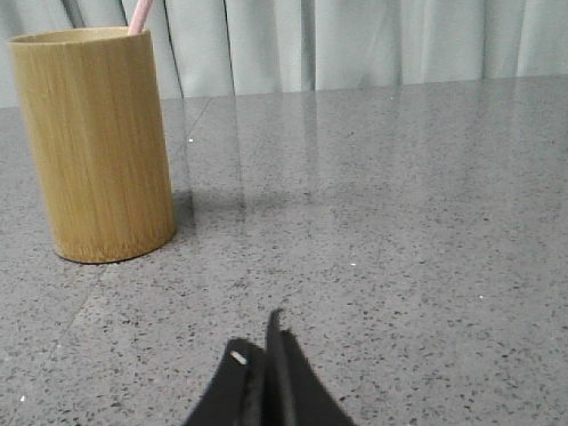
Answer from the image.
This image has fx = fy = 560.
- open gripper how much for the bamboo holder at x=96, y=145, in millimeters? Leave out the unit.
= 76
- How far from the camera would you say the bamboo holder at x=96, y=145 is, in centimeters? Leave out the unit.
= 31.6
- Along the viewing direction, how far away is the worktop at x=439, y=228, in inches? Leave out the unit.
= 14.0
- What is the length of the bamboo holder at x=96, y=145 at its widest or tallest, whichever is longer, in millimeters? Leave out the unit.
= 149
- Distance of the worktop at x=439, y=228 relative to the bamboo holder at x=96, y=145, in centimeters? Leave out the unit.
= 21.5
